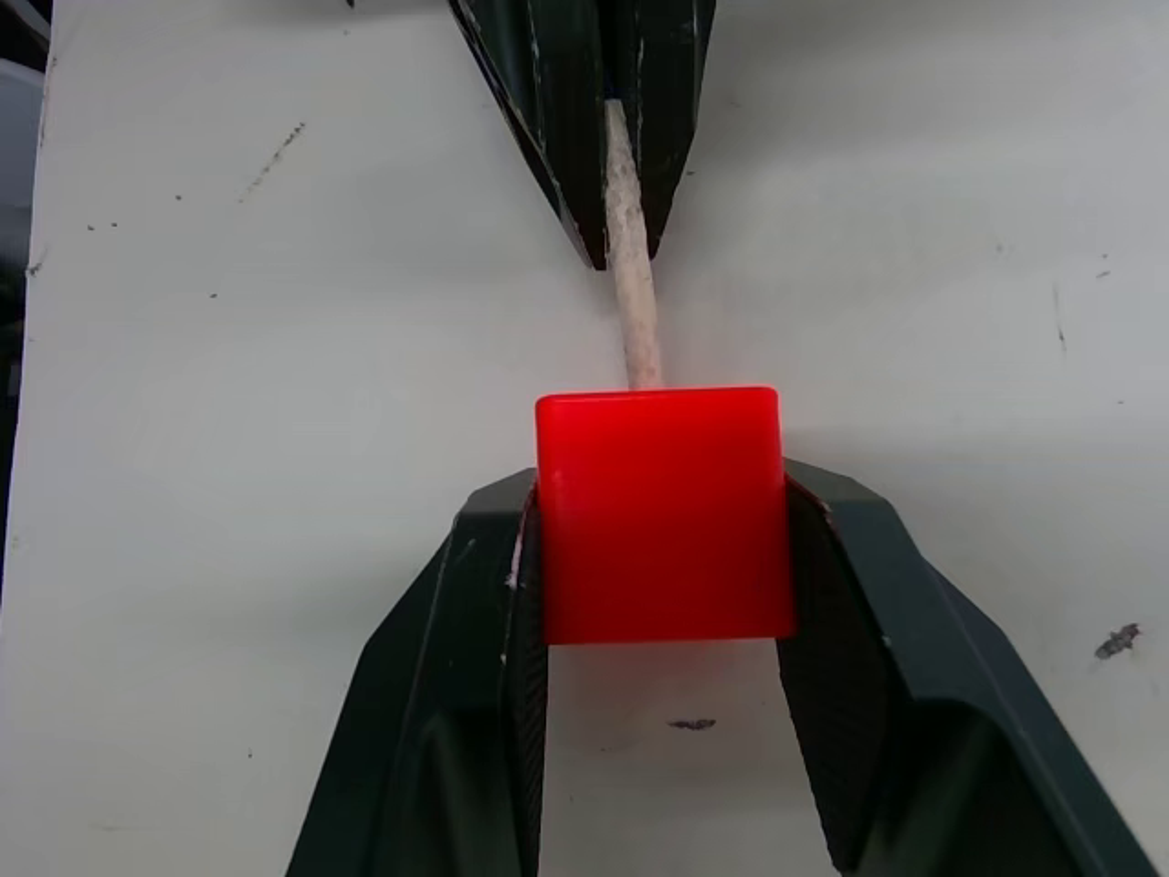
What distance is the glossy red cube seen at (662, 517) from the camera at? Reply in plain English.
The camera is 8.0 centimetres from the glossy red cube seen at (662, 517).
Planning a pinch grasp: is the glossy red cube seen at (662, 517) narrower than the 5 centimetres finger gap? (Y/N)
Y
